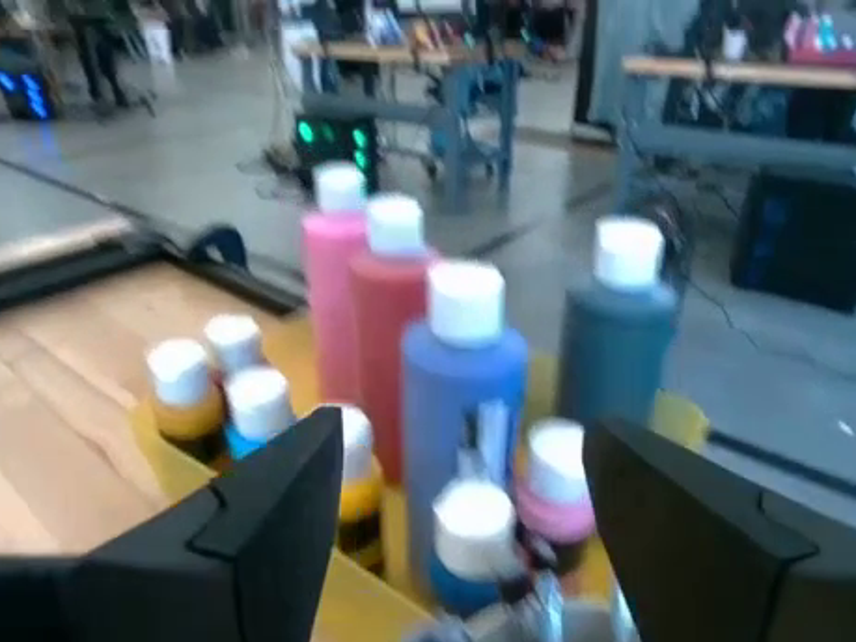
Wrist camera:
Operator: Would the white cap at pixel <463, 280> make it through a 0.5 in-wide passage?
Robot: no
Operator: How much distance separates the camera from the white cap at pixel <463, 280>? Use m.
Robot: 0.223 m
